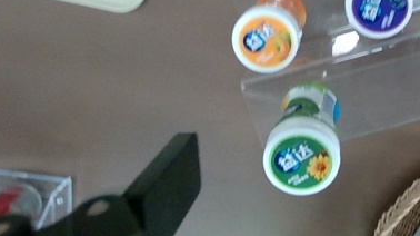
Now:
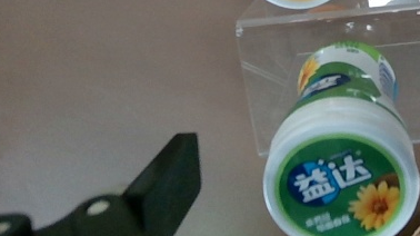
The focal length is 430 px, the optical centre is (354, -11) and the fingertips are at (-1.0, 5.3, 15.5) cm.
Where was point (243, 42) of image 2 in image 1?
[246, 93]
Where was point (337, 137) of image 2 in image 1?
[294, 137]
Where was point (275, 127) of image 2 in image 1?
[267, 136]
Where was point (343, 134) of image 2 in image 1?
[296, 135]
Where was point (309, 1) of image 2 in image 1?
[277, 67]
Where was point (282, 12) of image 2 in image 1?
[264, 74]
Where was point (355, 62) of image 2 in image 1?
[309, 96]
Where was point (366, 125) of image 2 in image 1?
[307, 129]
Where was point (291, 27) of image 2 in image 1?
[272, 80]
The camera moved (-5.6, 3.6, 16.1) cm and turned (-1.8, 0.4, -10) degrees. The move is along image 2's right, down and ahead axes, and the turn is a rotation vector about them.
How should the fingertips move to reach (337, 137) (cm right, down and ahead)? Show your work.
In image 1: (294, 137)
Lens distortion: small
Without the rotation = (294, 137) rotated by (1.8, -0.4, 10) degrees = (268, 110)
Parallax in x = 268 - 337 = -69 px
Pixels from centre = 268 - 354 = -86 px
Depth = (focal length * move right - pixels from centre * move ahead) / parallax = (430 * (-5.6) - (-86) * 16.1) / (-69) = (-2408 - (-1384.6)) / (-69) = -1023.4 / (-69) = 14.8 cm
Right of the camera = (x - centre x) * depth / focal length = (337 - 354) * 14.8 / 430 = -0.6 cm
Down from the camera = (y - centre y) * depth / focal length = (137 - (-11)) * 14.8 / 430 = 5.1 cm
Offset = (right, down, depth) - fingertips = (-0.6, 5.1, 14.8) - (-1.0, 5.3, 15.5) = (0.4, -0.2, -0.7) cm
Between the fingers? yes
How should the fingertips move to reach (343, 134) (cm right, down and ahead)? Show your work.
In image 1: (296, 135)
Lens distortion: small
Without the rotation = (296, 135) rotated by (1.8, -0.4, 10) degrees = (270, 108)
Parallax in x = 270 - 343 = -73 px
Pixels from centre = 270 - 354 = -84 px
Depth = (focal length * move right - pixels from centre * move ahead) / parallax = (430 * (-5.6) - (-84) * 16.1) / (-73) = (-2408 - (-1352.4)) / (-73) = -1055.6 / (-73) = 14.5 cm
Right of the camera = (x - centre x) * depth / focal length = (343 - 354) * 14.5 / 430 = -0.4 cm
Down from the camera = (y - centre y) * depth / focal length = (134 - (-11)) * 14.5 / 430 = 4.9 cm
Offset = (right, down, depth) - fingertips = (-0.4, 4.9, 14.5) - (-1.0, 5.3, 15.5) = (0.6, -0.4, -1.0) cm
Between the fingers? yes
